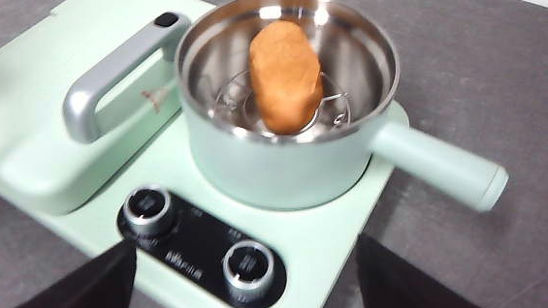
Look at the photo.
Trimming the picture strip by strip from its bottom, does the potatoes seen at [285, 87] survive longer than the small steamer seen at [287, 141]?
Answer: Yes.
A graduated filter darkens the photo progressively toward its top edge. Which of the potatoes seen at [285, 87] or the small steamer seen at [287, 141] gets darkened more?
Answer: The potatoes.
